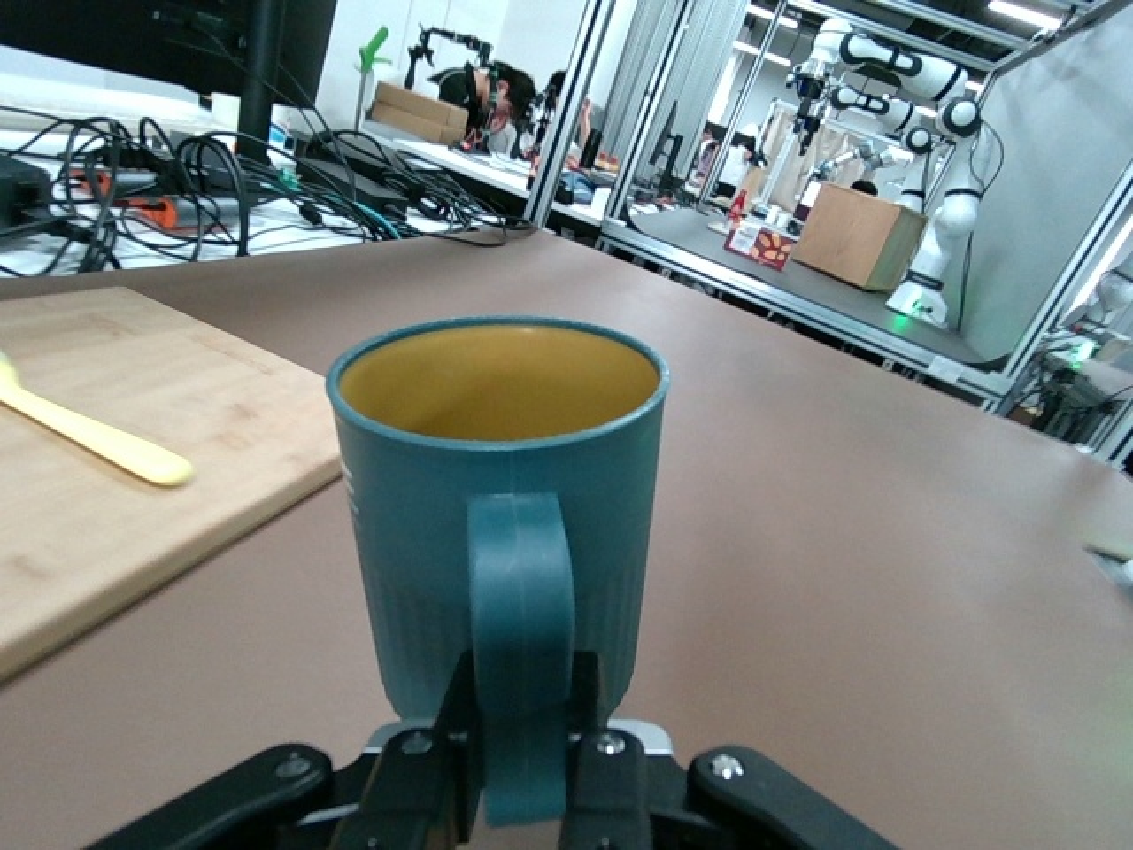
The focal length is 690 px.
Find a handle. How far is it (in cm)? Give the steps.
Position in the image: (521, 585)
Edge pixels: (474, 660), (570, 657)
Size in pixels = sqrt((570 - 474)^2 + (660 - 657)^2) = 96 px
True size: about 1.7 cm
Depth = focal length * true size / size in pixels = 690 * 1.7 / 96 = 12.2 cm
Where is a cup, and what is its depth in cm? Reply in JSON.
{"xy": [501, 424], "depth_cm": 20.0}
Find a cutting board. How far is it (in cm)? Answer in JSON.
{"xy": [92, 535], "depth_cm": 27.8}
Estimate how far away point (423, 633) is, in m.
0.150
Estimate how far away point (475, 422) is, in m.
0.197
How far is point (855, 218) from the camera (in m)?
2.678
